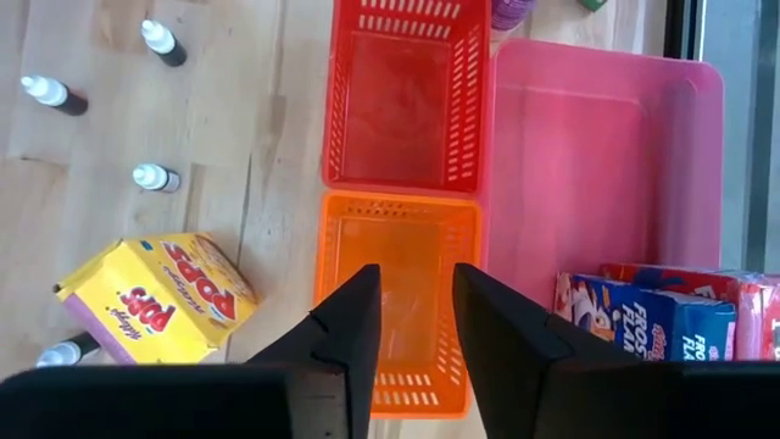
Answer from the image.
To line the gripper up with the yellow cereal box located at (154, 296), it should move 124 millimetres left and 46 millimetres down.
The gripper-frame move from the fingertips to the orange basket located at (396, 304) is 5 millimetres left, 125 millimetres down and 187 millimetres forward.
Depth-wise, along the approach, the yellow cereal box located at (154, 296) lies in front of the fingers by 68 millimetres.
